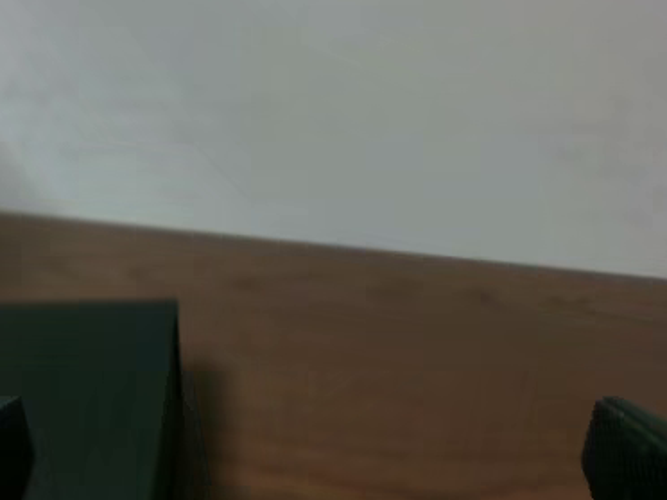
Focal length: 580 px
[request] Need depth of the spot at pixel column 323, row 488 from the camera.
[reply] Its depth is about 13.4 in.
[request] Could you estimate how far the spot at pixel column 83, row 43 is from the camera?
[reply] Roughly 22.7 in from the viewpoint.
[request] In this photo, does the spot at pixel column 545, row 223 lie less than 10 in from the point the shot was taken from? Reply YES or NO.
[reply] NO
